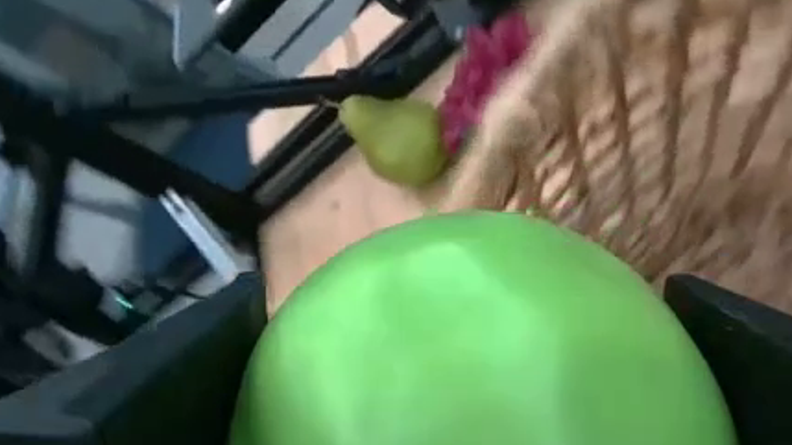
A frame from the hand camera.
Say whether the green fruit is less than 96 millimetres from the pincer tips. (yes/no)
Yes.
